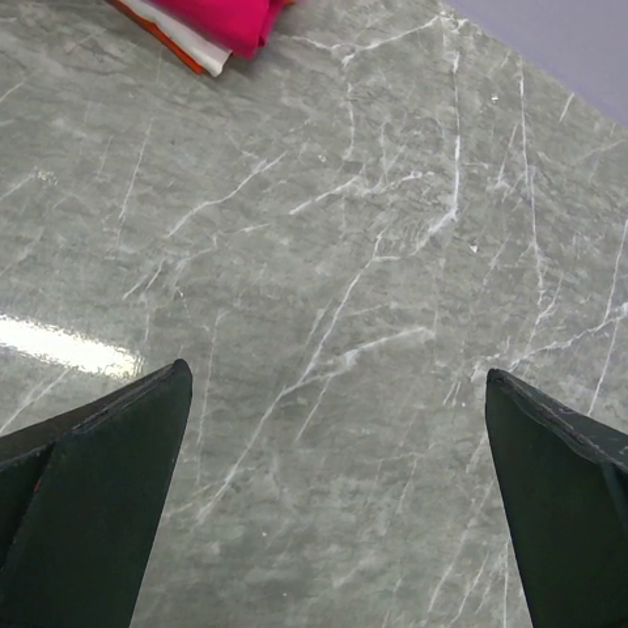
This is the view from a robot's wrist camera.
### how far is the cloth @ (237, 25) off the gripper centerline, left or right? Tell me briefly.
Estimate: 86 mm left.

